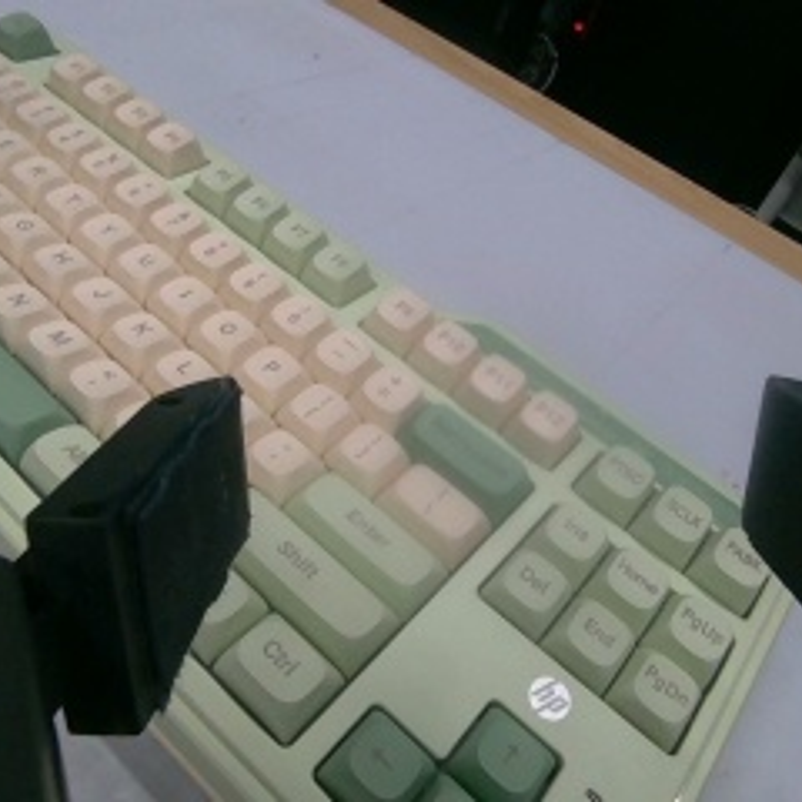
Gust hitting the Ctrl key seen at (275, 673) on its centre-facing side: would it move left or right in the photo?
=> left
Should the operator aim the camera further left or right to push the Ctrl key seen at (275, 673) out of the frame sooner?
=> right
